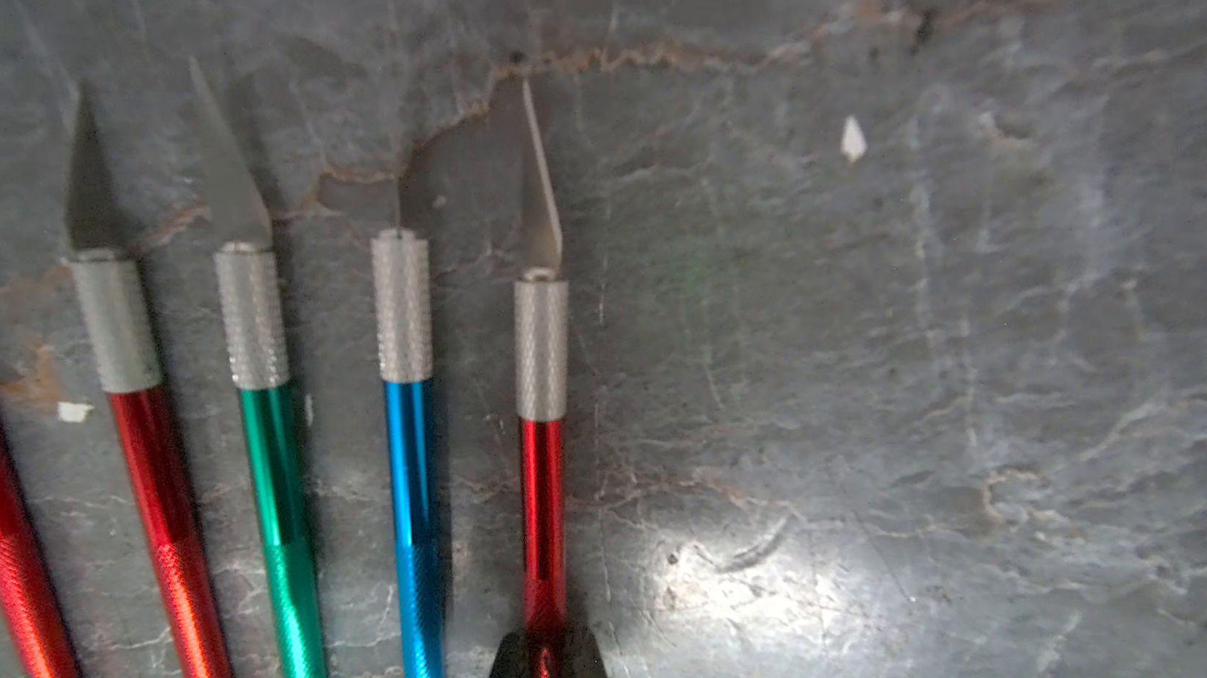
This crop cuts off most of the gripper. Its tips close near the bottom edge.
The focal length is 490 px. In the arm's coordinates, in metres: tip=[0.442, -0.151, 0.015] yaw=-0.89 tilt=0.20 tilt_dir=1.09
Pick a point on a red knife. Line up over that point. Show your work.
Red knife: at (542, 463)
Spot straight below the gripper: (550, 657)
Error right in the picture ≈ -0.002 m
Error up in the picture ≈ 0.042 m
Picture right, in the arm's axes = (cos(yaw), sin(yaw)) = (cos(-0.89), sin(-0.89)) = (0.629, -0.777)
Picture up, in the arm's axes = (-sin(yaw), cos(yaw)) = (0.777, 0.629)
Move = error right × picture right + error up × picture up = -0.002 × (0.629, -0.777) + 0.042 × (0.777, 0.629) = (0.031, 0.028) m
Target = tip + move = (0.442, -0.151) + (0.031, 0.028) = (0.473, -0.123) m
Length of the move = √(0.031² + 0.028²) = 0.042 m
Lined up before moving (within 0.02 m)? 0.042 ≥ 0.02, so no
